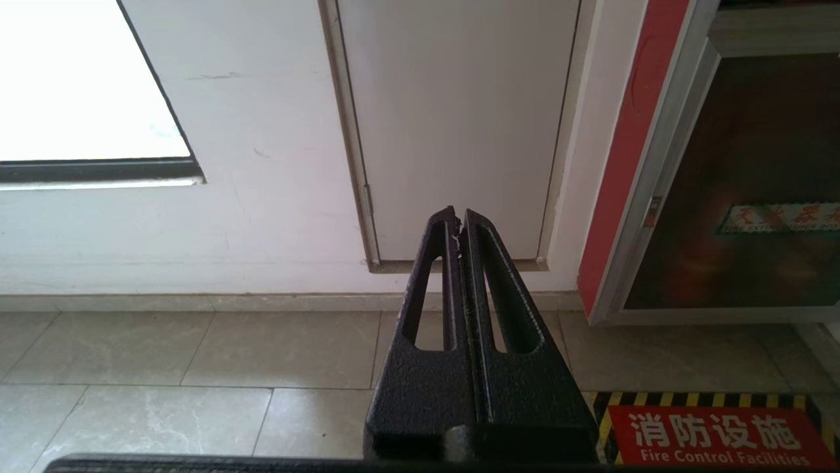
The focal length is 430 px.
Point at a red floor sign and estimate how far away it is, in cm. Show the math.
Pixel: (753, 437)
Endpoints: (615, 435), (821, 438)
Span in the image = sqrt((821 - 615)**2 + (438 - 435)**2) = 206 px
Real span ~ 51.2 cm
Depth = focal length * real span / span in the image = 430 * 51.2 / 206 = 106.9 cm
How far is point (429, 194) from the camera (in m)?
1.21
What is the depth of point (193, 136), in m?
1.08
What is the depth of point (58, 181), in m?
1.22
